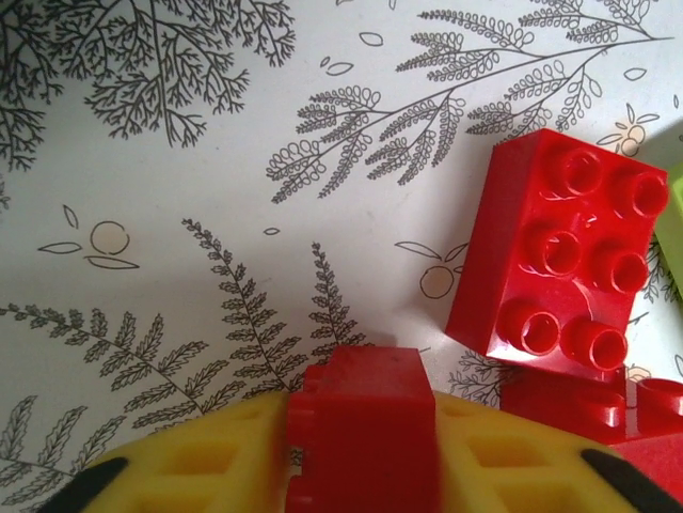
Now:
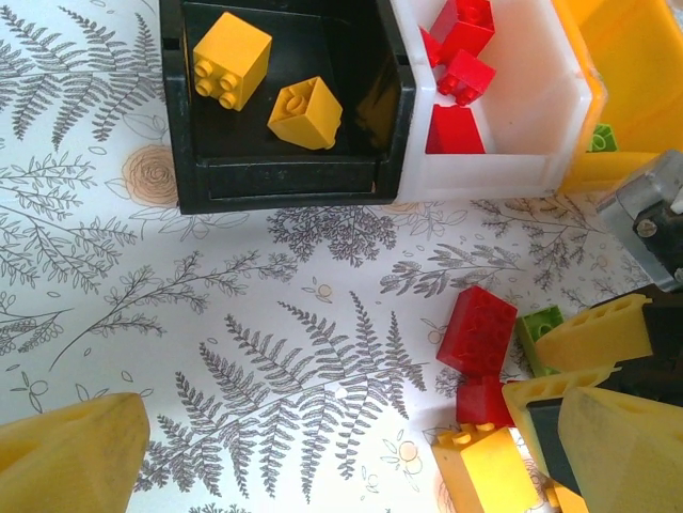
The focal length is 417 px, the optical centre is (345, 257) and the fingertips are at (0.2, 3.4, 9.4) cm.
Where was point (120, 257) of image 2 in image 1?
out of view
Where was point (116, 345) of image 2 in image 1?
out of view
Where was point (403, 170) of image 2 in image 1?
out of view
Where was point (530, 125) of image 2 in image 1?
out of view
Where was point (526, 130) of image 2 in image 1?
out of view
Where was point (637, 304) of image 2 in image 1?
out of view
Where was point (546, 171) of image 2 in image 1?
out of view
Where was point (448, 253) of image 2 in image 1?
[456, 38]
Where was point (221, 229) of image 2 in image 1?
out of view
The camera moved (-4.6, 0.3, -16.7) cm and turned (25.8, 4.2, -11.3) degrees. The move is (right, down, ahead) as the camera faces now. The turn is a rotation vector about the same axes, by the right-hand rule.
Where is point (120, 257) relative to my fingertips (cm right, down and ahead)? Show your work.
Match in image 1: out of view, so can't triangulate
Depth by eye ≈ 21.9 cm
Right of the camera = (x - centre x) * depth / focal length = (120 - 345) * 21.9 / 417 = -11.8 cm
Down from the camera = (y - centre y) * depth / focal length = (257 - 257) * 21.9 / 417 = 0.0 cm
From the fingertips = (right, down, depth) - fingertips = (-11.8, 0.0, 21.9) - (0.2, 3.4, 9.4) = (-12.0, -3.4, 12.5) cm
Would the fingertips close on that exact spot? no
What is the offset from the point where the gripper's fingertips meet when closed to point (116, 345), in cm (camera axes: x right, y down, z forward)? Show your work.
Match in image 1: out of view, so can't triangulate
Depth by eye ≈ 20.5 cm
Right of the camera = (x - centre x) * depth / focal length = (116 - 345) * 20.5 / 417 = -11.3 cm
Down from the camera = (y - centre y) * depth / focal length = (345 - 257) * 20.5 / 417 = 4.3 cm
From the fingertips = (right, down, depth) - fingertips = (-11.3, 4.3, 20.5) - (0.2, 3.4, 9.4) = (-11.5, 0.9, 11.1) cm
Would the fingertips close on that exact spot? no
